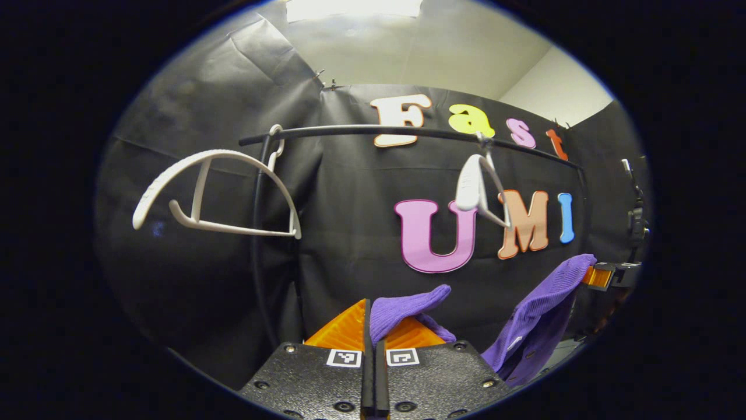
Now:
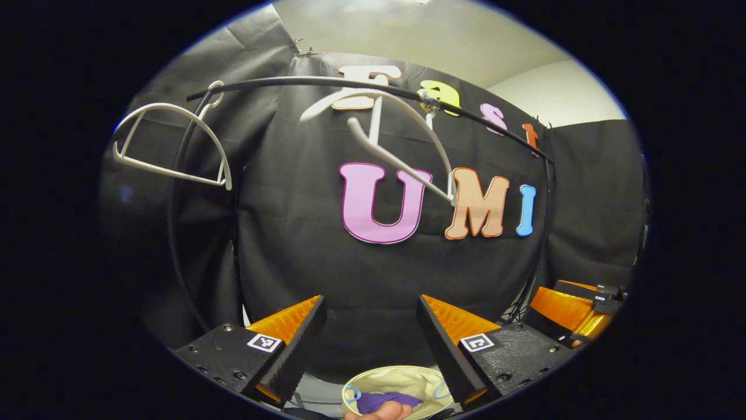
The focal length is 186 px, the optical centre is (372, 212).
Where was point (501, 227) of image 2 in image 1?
[546, 238]
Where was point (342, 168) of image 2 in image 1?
[397, 206]
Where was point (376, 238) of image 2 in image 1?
[436, 268]
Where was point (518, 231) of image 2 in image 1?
[562, 239]
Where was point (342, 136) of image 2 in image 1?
[392, 174]
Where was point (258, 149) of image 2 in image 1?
[313, 194]
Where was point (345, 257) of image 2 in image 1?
[409, 289]
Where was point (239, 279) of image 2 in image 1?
[303, 317]
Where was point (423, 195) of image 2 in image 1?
[475, 223]
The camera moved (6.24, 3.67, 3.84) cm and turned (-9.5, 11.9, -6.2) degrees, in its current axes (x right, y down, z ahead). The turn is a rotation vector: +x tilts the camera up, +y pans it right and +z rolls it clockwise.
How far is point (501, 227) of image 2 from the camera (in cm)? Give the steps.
Match in image 1: (546, 238)
Lens distortion: too large to triangulate
Estimated depth ≈ 66.7 cm
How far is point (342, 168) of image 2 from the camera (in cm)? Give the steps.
Match in image 1: (397, 206)
Lens distortion: too large to triangulate
Estimated depth ≈ 58.6 cm
